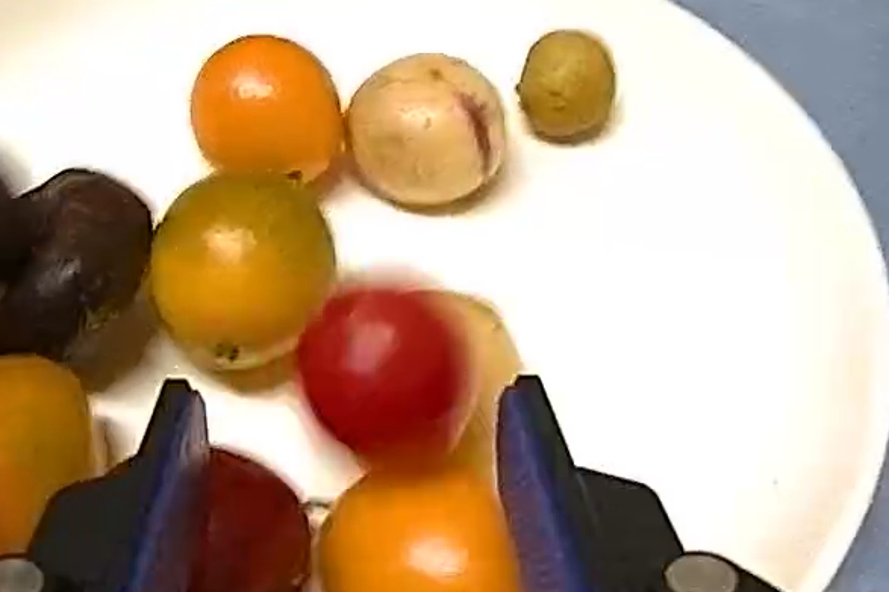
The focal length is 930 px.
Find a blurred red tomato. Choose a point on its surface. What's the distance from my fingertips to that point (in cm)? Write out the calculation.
Where the fingertips would meet: pixel (366, 426), depth ≈ 12.9 cm
Blurred red tomato: pixel (383, 371), depth ≈ 13.8 cm
Ahead = object depth − fingertip depth = 13.8 − 12.9 = 0.9 cm
Right of the fingertips ≈ 0.3 cm
Down from the fingertips ≈ -0.6 cm
Straight-line distance = √(ahead² + right² + down²) = √(0.9² + 0.3² + (-0.6)²) = 1.1 cm
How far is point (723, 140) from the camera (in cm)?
22.1
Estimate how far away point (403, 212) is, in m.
0.227
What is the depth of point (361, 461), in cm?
14.4
